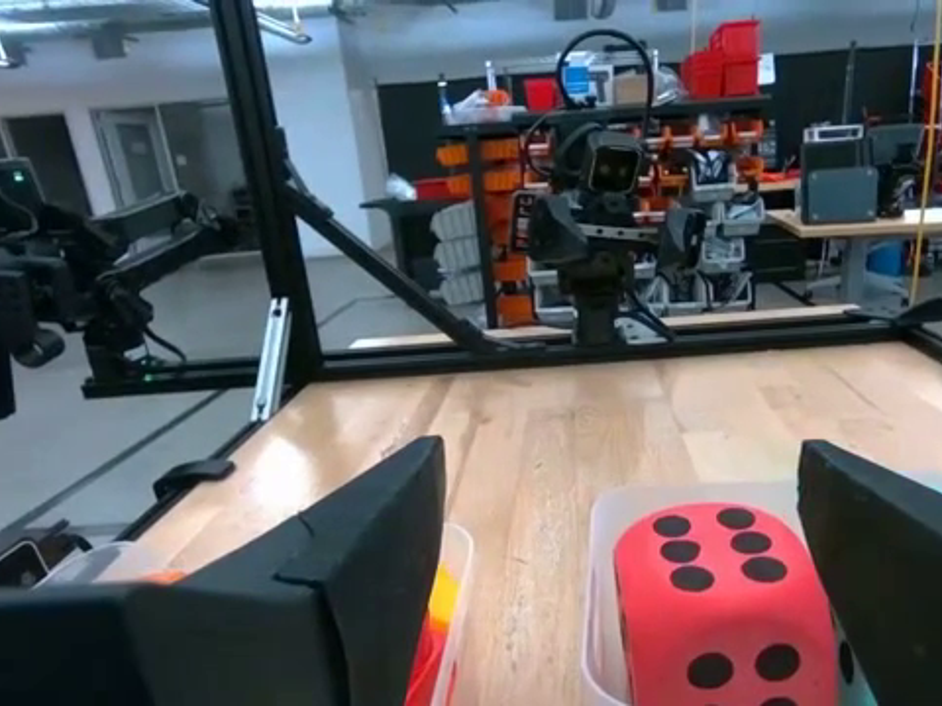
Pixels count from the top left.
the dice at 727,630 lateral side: right
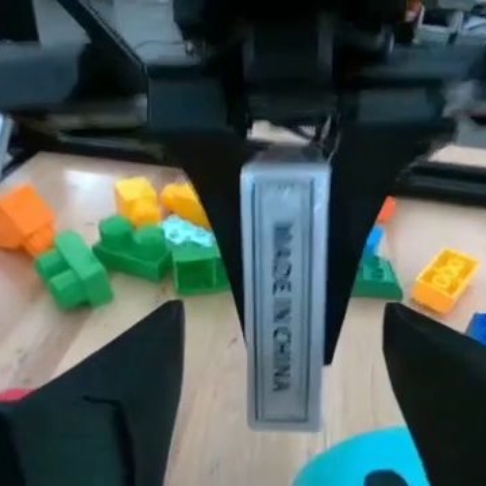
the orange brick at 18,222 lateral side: left
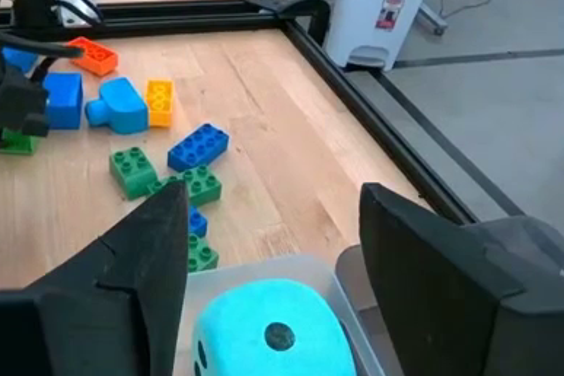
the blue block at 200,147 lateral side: left
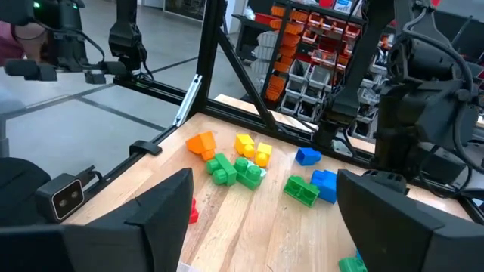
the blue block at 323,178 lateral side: right
